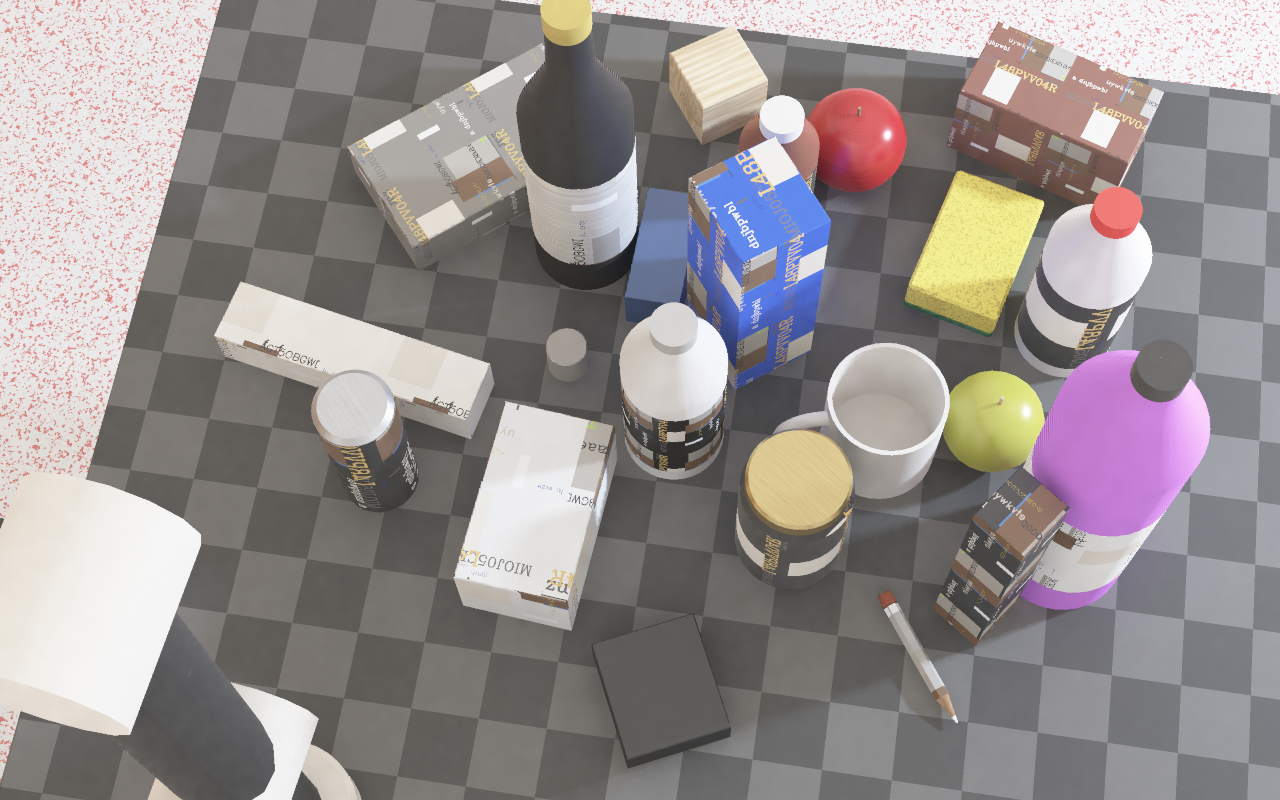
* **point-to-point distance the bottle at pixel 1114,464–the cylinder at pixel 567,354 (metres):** 0.42
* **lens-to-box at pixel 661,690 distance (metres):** 1.25
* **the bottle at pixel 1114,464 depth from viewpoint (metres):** 1.07
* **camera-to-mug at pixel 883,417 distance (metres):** 1.35
